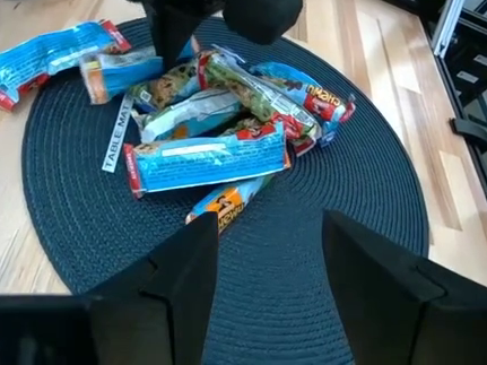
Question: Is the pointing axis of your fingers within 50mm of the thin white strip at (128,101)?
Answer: No

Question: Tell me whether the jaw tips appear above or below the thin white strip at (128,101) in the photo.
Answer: Below

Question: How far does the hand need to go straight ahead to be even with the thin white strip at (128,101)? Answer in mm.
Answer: Approx. 219mm

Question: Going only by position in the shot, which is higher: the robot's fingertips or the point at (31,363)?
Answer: The robot's fingertips

